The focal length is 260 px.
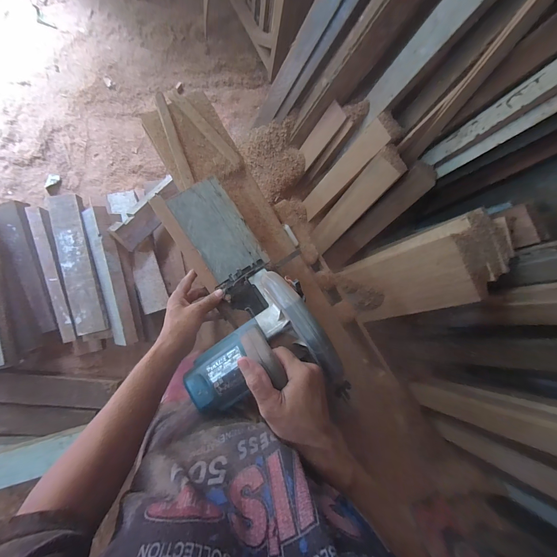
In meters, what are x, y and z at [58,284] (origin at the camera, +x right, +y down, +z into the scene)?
(-0.863, 0.025, 1.016)

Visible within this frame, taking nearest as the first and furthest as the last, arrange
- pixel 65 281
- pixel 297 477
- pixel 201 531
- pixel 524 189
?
pixel 201 531 < pixel 297 477 < pixel 524 189 < pixel 65 281

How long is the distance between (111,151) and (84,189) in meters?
0.217

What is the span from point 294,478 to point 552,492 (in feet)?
5.078

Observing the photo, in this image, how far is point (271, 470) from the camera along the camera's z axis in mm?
275

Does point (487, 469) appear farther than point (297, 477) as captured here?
Yes

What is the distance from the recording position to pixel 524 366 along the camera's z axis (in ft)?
3.508

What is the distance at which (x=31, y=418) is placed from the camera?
3.493 feet

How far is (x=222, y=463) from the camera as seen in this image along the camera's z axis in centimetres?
30.4

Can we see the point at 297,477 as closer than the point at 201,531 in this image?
No

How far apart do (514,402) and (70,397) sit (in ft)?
6.097

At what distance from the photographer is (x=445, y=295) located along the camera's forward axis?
2.678ft

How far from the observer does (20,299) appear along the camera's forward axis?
1010 mm

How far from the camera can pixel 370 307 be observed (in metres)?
1.023

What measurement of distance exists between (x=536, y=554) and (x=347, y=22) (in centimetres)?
233.6

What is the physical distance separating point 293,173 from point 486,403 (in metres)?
1.352

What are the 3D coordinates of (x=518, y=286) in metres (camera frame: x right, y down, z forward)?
(0.770, 0.026, 0.831)

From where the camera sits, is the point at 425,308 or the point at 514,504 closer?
the point at 425,308

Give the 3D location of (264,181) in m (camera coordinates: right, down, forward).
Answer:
(-0.064, -0.430, 1.147)

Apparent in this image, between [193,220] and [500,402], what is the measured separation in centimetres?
144.9

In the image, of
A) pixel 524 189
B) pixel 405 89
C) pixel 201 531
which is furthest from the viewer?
pixel 524 189

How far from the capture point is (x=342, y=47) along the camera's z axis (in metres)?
0.732

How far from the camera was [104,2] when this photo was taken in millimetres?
1186
